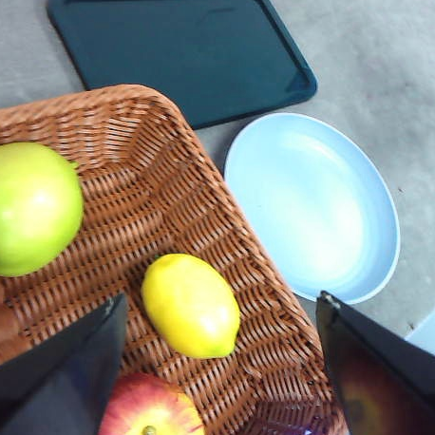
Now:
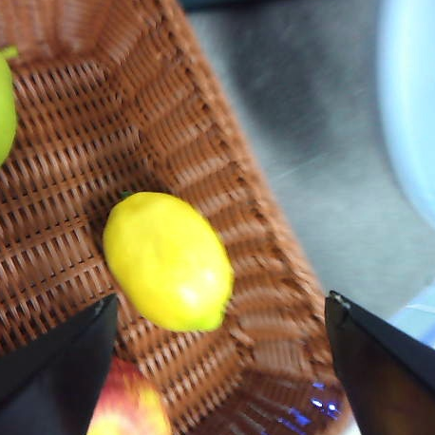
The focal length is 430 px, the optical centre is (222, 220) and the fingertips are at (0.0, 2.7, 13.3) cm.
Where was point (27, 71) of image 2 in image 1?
[82, 178]
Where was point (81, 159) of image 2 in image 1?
[121, 237]
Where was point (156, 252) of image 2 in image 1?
[182, 295]
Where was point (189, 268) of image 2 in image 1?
[208, 304]
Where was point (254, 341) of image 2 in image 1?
[263, 375]
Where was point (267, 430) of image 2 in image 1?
out of view
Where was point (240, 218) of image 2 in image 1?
[244, 271]
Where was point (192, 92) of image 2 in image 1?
[201, 181]
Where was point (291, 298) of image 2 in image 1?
[289, 331]
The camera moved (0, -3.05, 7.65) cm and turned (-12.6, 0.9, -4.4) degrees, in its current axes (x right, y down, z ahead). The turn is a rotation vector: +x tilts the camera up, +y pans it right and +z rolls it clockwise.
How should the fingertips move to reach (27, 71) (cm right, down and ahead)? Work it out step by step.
In image 1: (82, 178)
Lens distortion: small
Without the rotation = (82, 178) rotated by (12.6, -0.9, 4.4) degrees = (75, 67)
Disparity in x = 75 - 27 = 48 px
Pixels from centre = 75 - 222 = -147 px
Depth = (focal length * move right - pixels from centre * move ahead) / disparity = (430 * 0 - (-147) * 7.65) / 48 = (0 - (-1124.55)) / 48 = 1124.55 / 48 = 23.4 cm
Right of the camera = (x - centre x) * depth / focal length = (27 - 222) * 23.4 / 430 = -10.6 cm
Down from the camera = (y - centre y) * depth / focal length = (71 - 220) * 23.4 / 430 = -8.1 cm
From the fingertips = (right, down, depth) - fingertips = (-10.6, -8.1, 23.4) - (0.0, 2.7, 13.3) = (-10.6, -10.8, 10.1) cm
Between the fingers? no
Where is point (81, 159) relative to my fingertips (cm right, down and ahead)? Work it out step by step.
In image 1: (121, 237)
Lens distortion: small
Without the rotation = (121, 237) rotated by (12.6, -0.9, 4.4) degrees = (115, 133)
Disparity in x = 115 - 81 = 34 px
Pixels from centre = 115 - 222 = -107 px
Depth = (focal length * move right - pixels from centre * move ahead) / disparity = (430 * 0 - (-107) * 7.65) / 34 = (0 - (-818.55)) / 34 = 818.55 / 34 = 24.1 cm
Right of the camera = (x - centre x) * depth / focal length = (81 - 222) * 24.1 / 430 = -7.9 cm
Down from the camera = (y - centre y) * depth / focal length = (159 - 220) * 24.1 / 430 = -3.4 cm
From the fingertips = (right, down, depth) - fingertips = (-7.9, -3.4, 24.1) - (0.0, 2.7, 13.3) = (-7.9, -6.1, 10.8) cm
Between the fingers? no
